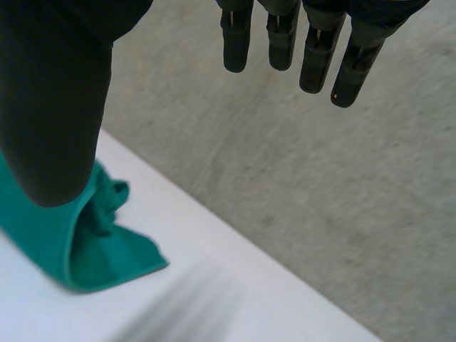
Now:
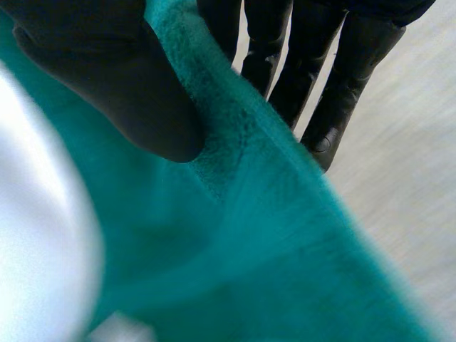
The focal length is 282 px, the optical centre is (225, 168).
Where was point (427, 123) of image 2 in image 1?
[433, 42]
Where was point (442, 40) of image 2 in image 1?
out of view
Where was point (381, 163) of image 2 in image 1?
[392, 92]
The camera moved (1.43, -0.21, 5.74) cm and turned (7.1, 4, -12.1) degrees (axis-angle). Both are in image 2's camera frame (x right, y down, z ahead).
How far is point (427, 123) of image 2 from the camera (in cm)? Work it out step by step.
In image 1: (433, 42)
Lens distortion: small
With the camera's turn undone = (433, 42) rotated by (-7.1, -4, 12.1) degrees = (414, 126)
Disparity in x = 414 - 427 = -13 px
Pixels from centre = 414 - 225 = 189 px
Depth = (focal length * move right - pixels from centre * move ahead) / disparity = (282 * 1.43 - 189 * 5.74) / (-13) = (403.26 - 1084.86) / (-13) = -681.6 / (-13) = 52.4 cm
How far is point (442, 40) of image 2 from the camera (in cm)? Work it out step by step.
In image 1: out of view, so can't triangulate
Estimated depth ≈ 53.4 cm
